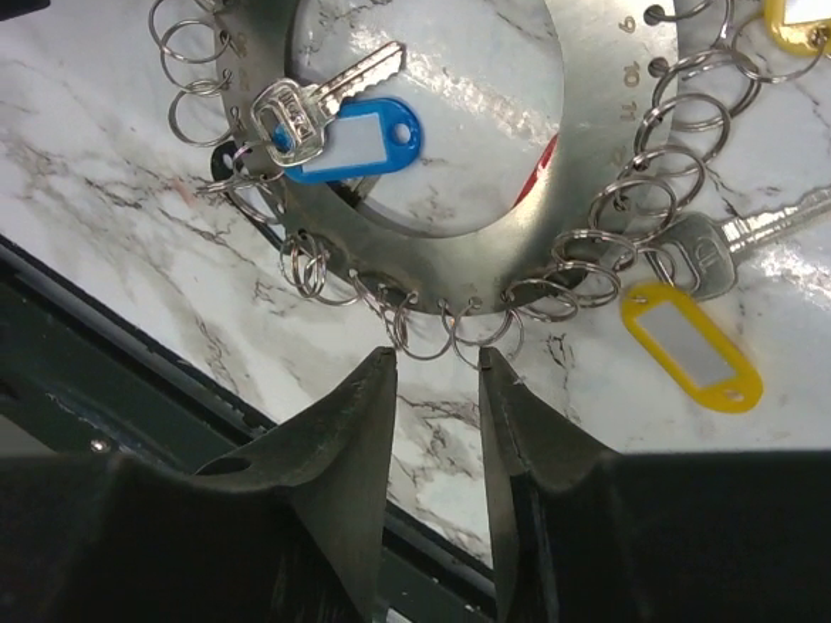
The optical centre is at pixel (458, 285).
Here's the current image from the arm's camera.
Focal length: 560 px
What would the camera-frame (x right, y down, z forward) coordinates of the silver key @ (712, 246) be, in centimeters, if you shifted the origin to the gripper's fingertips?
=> 7.4, -3.0, 0.0
